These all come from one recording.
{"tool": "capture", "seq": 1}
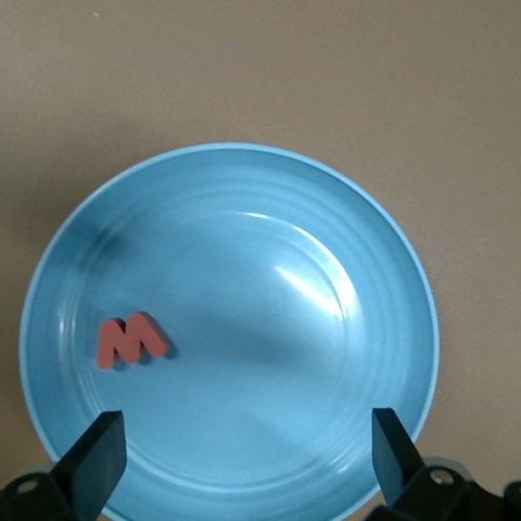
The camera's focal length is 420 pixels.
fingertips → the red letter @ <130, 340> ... 78 millimeters.
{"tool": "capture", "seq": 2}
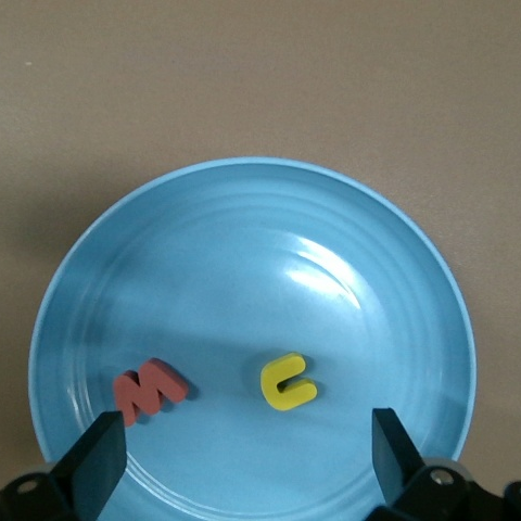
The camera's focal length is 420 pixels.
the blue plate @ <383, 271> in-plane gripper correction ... Right 62 millimeters, up 51 millimeters.
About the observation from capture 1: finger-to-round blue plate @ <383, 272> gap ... 97 millimeters.
